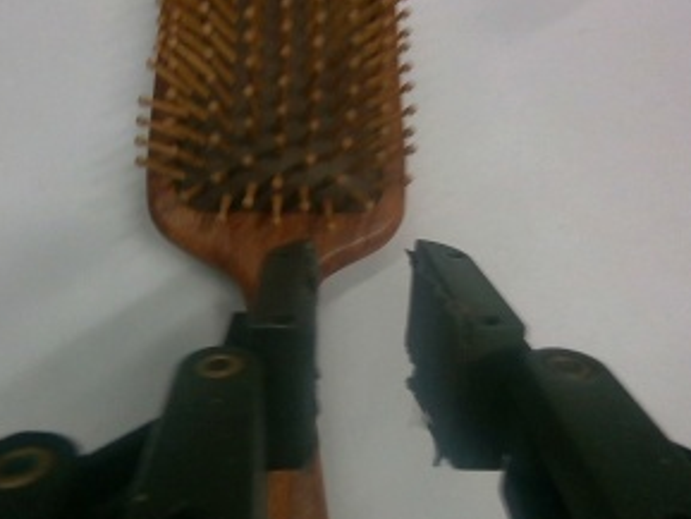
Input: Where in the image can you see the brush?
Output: (278, 113)
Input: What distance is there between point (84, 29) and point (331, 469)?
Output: 17.7 centimeters.
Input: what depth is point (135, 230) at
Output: 16.9 centimeters.
